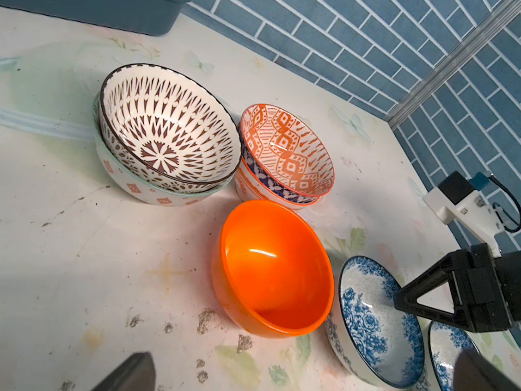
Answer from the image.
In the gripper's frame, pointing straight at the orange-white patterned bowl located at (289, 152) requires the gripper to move down.
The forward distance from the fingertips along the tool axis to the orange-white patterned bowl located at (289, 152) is 288mm.
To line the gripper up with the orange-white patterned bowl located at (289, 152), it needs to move 16mm left.
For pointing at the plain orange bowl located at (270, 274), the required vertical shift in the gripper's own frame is down.
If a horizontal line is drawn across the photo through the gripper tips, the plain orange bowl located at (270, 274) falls above it.
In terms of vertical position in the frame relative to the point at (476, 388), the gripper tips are further up.
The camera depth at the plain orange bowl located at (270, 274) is 292mm.
